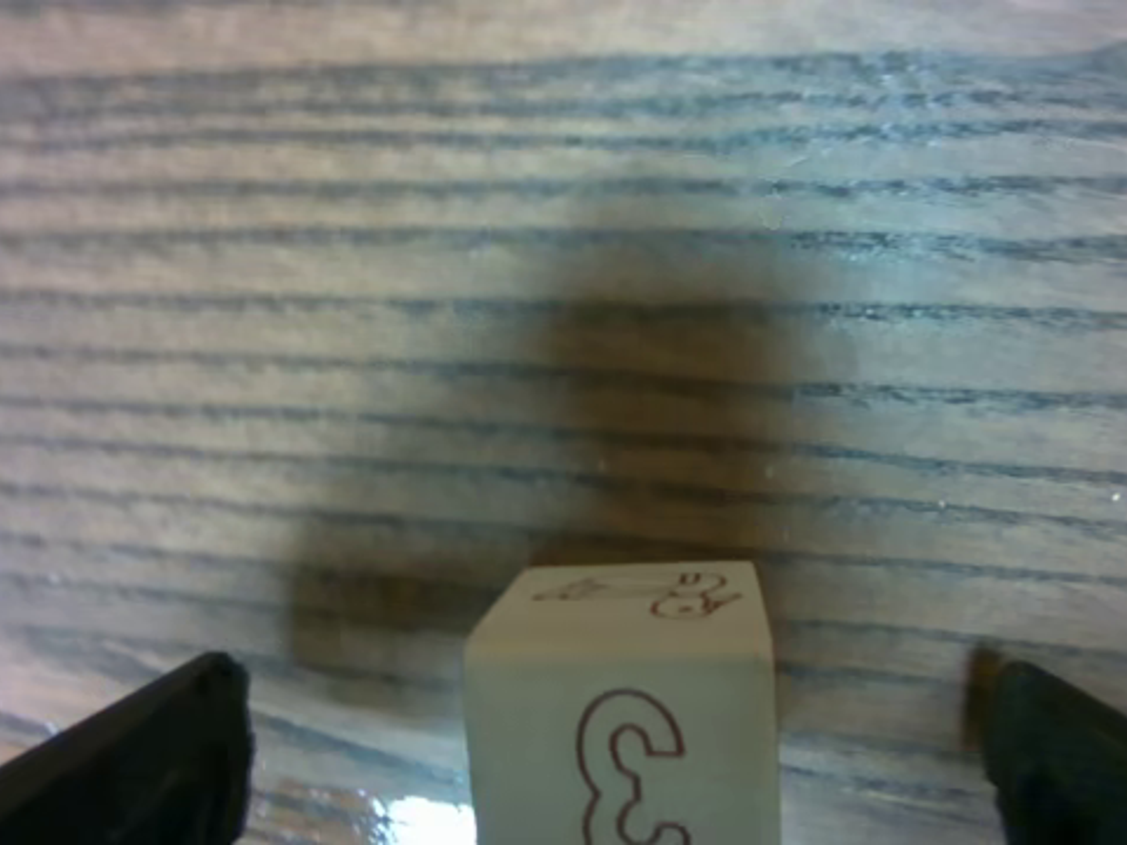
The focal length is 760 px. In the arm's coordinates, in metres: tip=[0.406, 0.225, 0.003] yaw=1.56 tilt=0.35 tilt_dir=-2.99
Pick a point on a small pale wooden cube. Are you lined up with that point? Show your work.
Small pale wooden cube: pixel (618, 658)
Where the gripper would land: (632, 698)
Gap right in the image ≈ 0.000 m
Gap up in the image ≈ 0.014 m
Image right, in the arm's axes = (cos(yaw), sin(yaw)) = (cos(1.56), sin(1.56)) = (0.011, 1.000)
Image up, in the arm's axes = (-sin(yaw), cos(yaw)) = (-1.000, 0.011)
Move = gap right · image right + gap up · image up = 0.000 · (0.011, 1.000) + 0.014 · (-1.000, 0.011) = (-0.014, 0.000) m
Goal = tip + move = (0.406, 0.225) + (-0.014, 0.000) = (0.392, 0.225) m
Distance to move = √((-0.014)² + 0.000²) = 0.014 m
Lined up (within 0.02 m)? 0.014 < 0.02, so yes
